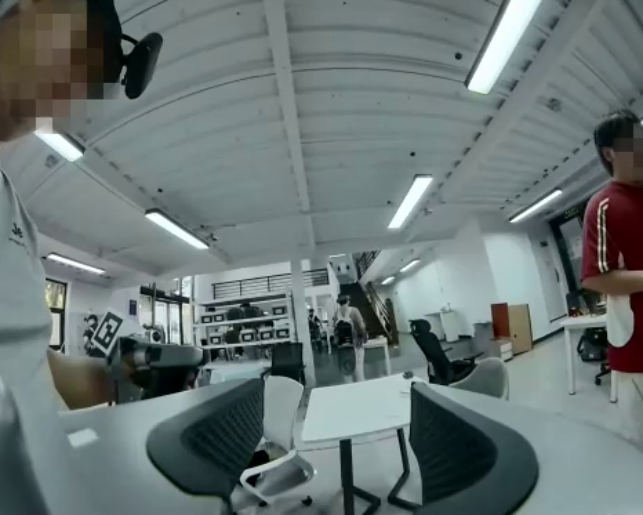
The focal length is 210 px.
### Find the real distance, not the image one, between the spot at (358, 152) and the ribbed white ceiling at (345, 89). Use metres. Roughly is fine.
~0.8 m

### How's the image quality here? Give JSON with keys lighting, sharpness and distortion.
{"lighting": "indoor, overhead tube lights", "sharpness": "slightly soft", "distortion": "strong wide-angle"}

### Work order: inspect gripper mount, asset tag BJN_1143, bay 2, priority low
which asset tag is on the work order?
BJN_1143

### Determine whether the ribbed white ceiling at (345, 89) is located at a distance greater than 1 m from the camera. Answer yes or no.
yes

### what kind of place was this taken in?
open indoor office or lab space

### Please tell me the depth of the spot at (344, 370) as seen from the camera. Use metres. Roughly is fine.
~2.8 m

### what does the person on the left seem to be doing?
handling a dark handheld device

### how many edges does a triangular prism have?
9 edges

